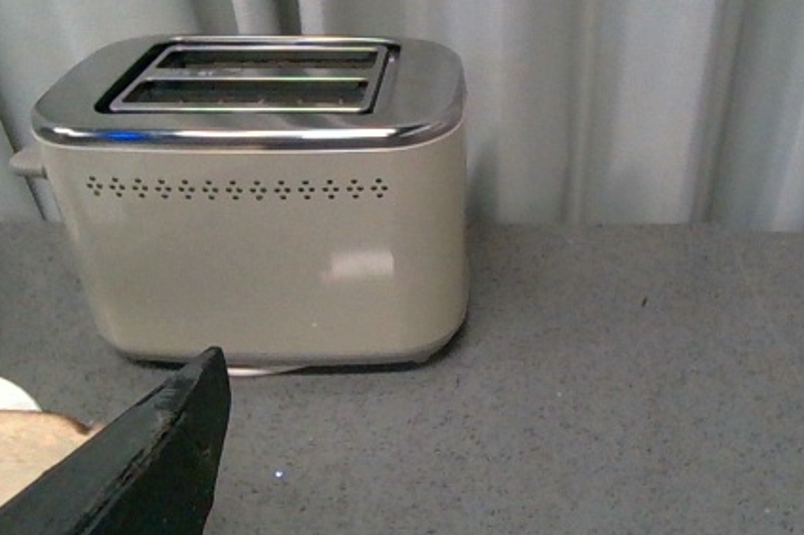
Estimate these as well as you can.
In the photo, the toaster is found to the left of the gripper.
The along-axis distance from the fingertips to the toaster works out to 29 centimeters.
